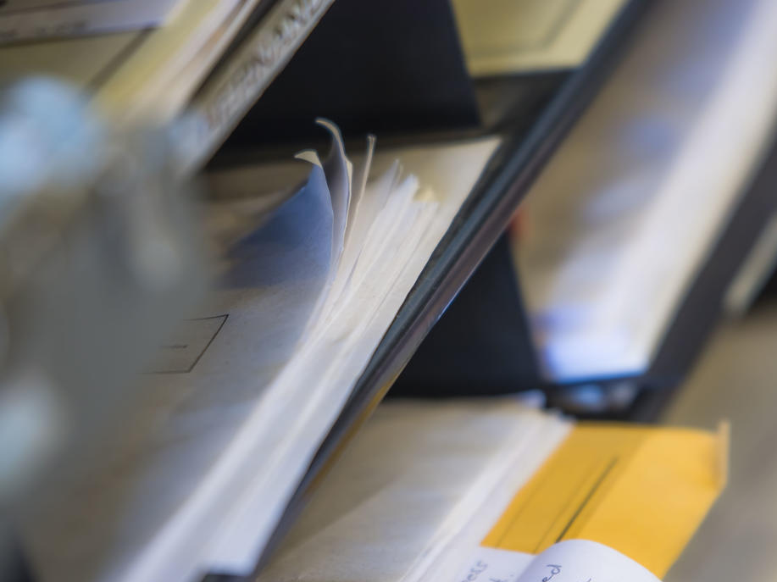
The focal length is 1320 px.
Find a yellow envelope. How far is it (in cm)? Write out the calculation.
Pixel: (618, 492)
Edge pixels: (485, 538), (727, 467)
Size in the image = sqrt((727 - 485)^2 + (538 - 467)^2) = 252 px
Actual size ≈ 17.0 cm
Depth = focal length * actual size / size in the image = 1320 * 17.0 / 252 = 89.0 cm
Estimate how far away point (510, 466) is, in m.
0.914
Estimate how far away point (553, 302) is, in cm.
101.3
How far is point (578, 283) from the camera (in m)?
1.026
